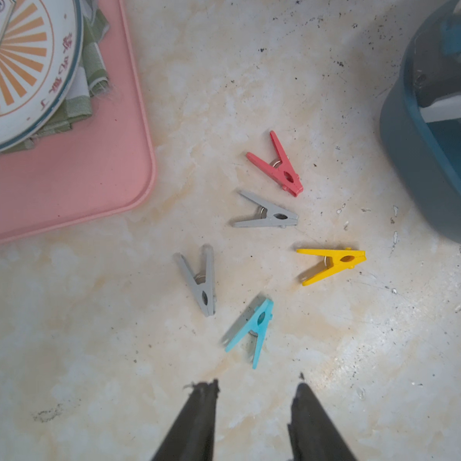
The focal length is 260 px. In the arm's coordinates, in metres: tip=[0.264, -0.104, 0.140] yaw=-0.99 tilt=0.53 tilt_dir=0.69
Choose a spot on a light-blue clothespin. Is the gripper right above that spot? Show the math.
Light-blue clothespin: pixel (257, 324)
Where the gripper would land: (252, 316)
Offset right in the image ≈ 0.003 m
Offset up in the image ≈ -0.006 m
Image right, in the arm's axes = (cos(yaw), sin(yaw)) = (cos(-0.99), sin(-0.99)) = (0.549, -0.836)
Image up, in the arm's axes = (-sin(yaw), cos(yaw)) = (0.836, 0.549)
Move = offset right · image right + offset up · image up = 0.003 · (0.549, -0.836) + (-0.006) · (0.836, 0.549) = (-0.003, -0.006) m
Goal = tip + move = (0.264, -0.104) + (-0.003, -0.006) = (0.261, -0.110) m
Length of the move = √((-0.003)² + (-0.006)²) = 0.007 m
Lined up (within 0.02 m)? 0.007 < 0.02, so yes
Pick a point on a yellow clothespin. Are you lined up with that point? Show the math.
Yellow clothespin: pixel (341, 260)
Where the gripper would land: (252, 316)
Offset right in the image ≈ 0.074 m
Offset up in the image ≈ 0.044 m
Image right, in the arm's axes = (cos(yaw), sin(yaw)) = (cos(-0.99), sin(-0.99)) = (0.549, -0.836)
Image up, in the arm's axes = (-sin(yaw), cos(yaw)) = (0.836, 0.549)
Move = offset right · image right + offset up · image up = 0.074 · (0.549, -0.836) + 0.044 · (0.836, 0.549) = (0.077, -0.038) m
Goal = tip + move = (0.264, -0.104) + (0.077, -0.038) = (0.341, -0.142) m
Length of the move = √(0.077² + (-0.038)²) = 0.086 m
Lined up (within 0.02 m)? 0.086 ≥ 0.02, so no
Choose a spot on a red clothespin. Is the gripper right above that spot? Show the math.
Red clothespin: pixel (282, 173)
Where the gripper would land: (252, 316)
Offset right in the image ≈ 0.026 m
Offset up in the image ≈ 0.111 m
Image right, in the arm's axes = (cos(yaw), sin(yaw)) = (cos(-0.99), sin(-0.99)) = (0.549, -0.836)
Image up, in the arm's axes = (-sin(yaw), cos(yaw)) = (0.836, 0.549)
Move = offset right · image right + offset up · image up = 0.026 · (0.549, -0.836) + 0.111 · (0.836, 0.549) = (0.107, 0.039) m
Goal = tip + move = (0.264, -0.104) + (0.107, 0.039) = (0.371, -0.065) m
Length of the move = √(0.107² + 0.039²) = 0.114 m
Lined up (within 0.02 m)? 0.114 ≥ 0.02, so no
